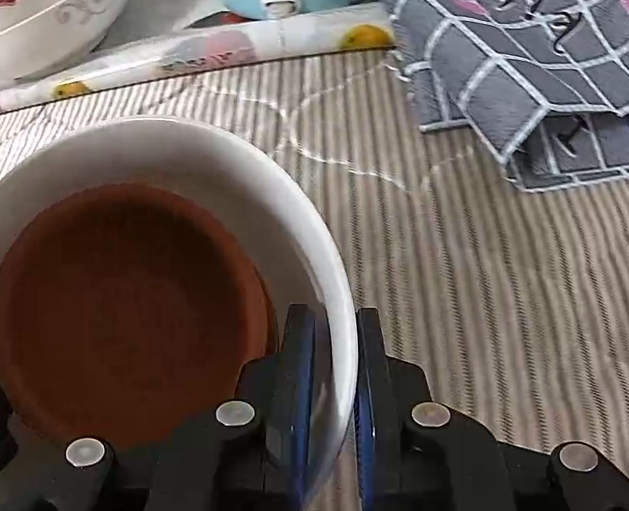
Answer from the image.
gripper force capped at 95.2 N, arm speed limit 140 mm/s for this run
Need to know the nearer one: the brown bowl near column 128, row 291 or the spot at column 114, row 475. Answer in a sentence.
Pretty sure it's the spot at column 114, row 475.
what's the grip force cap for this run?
95.2 N
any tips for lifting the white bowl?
Pinch the rim gently, keep it level
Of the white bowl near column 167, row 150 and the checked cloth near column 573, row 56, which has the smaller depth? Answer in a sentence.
The closer one is the white bowl.
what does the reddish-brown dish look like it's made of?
It looks like terracotta or a similar clay.
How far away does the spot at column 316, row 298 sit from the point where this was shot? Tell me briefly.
Roughly 11.2 centimeters from the viewpoint.
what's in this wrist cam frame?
A black gripper straddles the rim of a white bowl with a reddish-brown dish inside it, on a striped cloth with a folded grey patterned cloth nearby.
